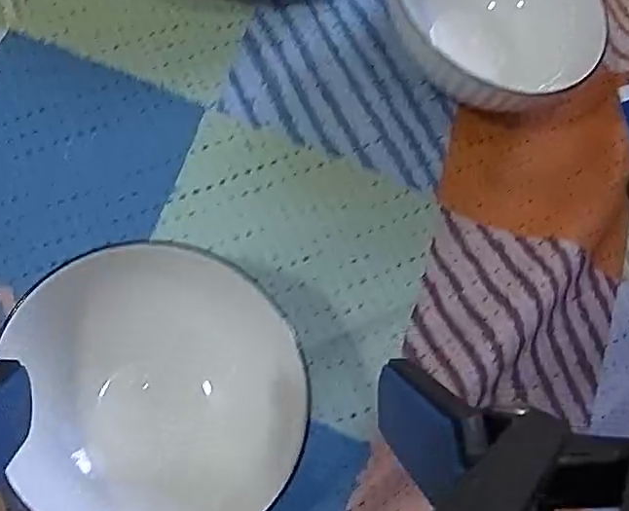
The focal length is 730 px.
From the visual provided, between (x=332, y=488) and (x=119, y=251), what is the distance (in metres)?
0.138

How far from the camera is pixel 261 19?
0.380 meters

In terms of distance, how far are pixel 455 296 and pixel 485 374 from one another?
42 millimetres

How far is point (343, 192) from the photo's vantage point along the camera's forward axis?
35.6cm

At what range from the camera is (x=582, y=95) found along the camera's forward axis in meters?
0.399

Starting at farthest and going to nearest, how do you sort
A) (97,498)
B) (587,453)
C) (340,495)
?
(340,495)
(97,498)
(587,453)

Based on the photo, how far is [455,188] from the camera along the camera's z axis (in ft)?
1.214

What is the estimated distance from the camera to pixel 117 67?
1.175 feet

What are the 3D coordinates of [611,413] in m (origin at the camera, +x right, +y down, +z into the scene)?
(0.155, 0.082, 0.348)

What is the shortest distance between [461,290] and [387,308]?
1.50 inches

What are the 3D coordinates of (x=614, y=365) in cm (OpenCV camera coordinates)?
(15.9, 5.9, 35.7)

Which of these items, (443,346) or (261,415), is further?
(443,346)

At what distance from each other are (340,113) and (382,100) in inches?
0.96

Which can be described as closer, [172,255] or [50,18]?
[172,255]

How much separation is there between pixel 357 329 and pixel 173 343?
89mm

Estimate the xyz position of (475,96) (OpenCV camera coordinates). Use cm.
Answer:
(7.8, -7.4, 33.7)

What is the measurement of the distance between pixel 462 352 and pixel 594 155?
14.4 cm

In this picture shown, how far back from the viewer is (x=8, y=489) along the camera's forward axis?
28.7 centimetres

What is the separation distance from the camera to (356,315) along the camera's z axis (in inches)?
13.45

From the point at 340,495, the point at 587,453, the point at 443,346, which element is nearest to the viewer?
the point at 587,453

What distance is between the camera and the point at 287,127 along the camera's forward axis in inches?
14.36

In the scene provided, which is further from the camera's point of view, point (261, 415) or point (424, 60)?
point (424, 60)

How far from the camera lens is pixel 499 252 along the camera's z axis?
36.0cm
